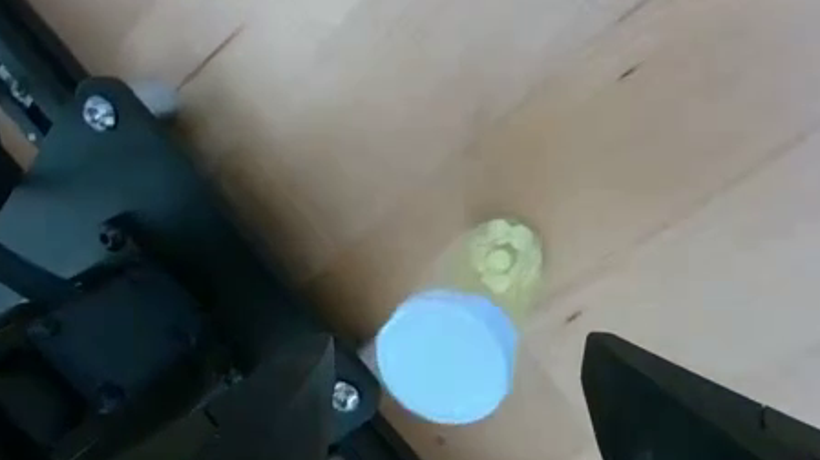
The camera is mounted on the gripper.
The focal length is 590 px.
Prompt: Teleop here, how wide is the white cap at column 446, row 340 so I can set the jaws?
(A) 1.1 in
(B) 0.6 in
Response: A

